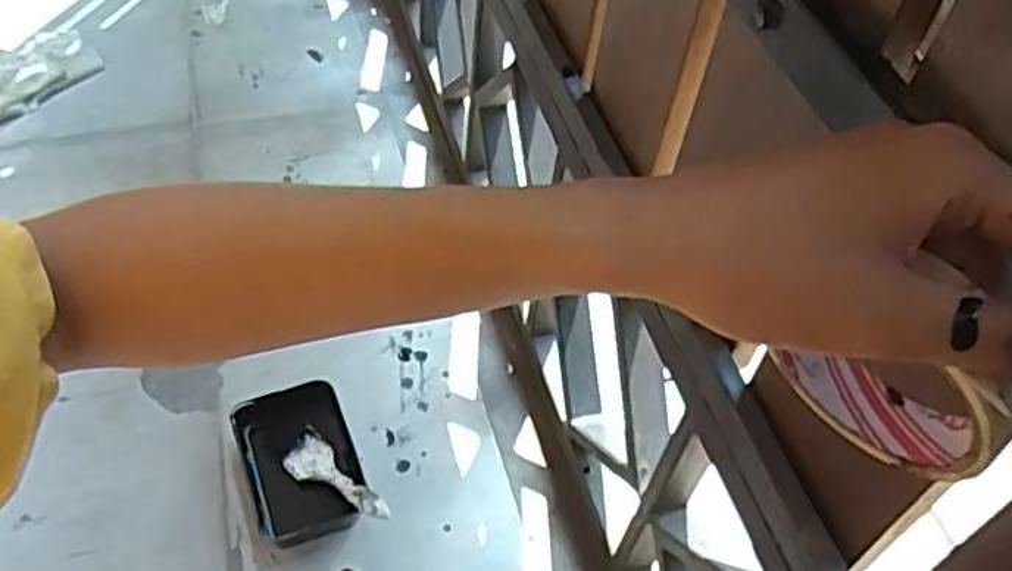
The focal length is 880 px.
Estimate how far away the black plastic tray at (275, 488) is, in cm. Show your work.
Edge pixels: (279, 391), (322, 536)
Real span ≈ 16.5 cm
Span in pixels = √((322 - 279)² + (536 - 391)²) = 151 px
Distance = focal length × real span / span in pixels = 880 × 16.5 / 151 = 96.2 cm
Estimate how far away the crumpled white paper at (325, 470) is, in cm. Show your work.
Edge pixels: (305, 432), (389, 518)
Real span ≈ 12.6 cm
Span in pixels = √((389 - 305)² + (518 - 432)²) = 120 px
Distance = focal length × real span / span in pixels = 880 × 12.6 / 120 = 92.4 cm
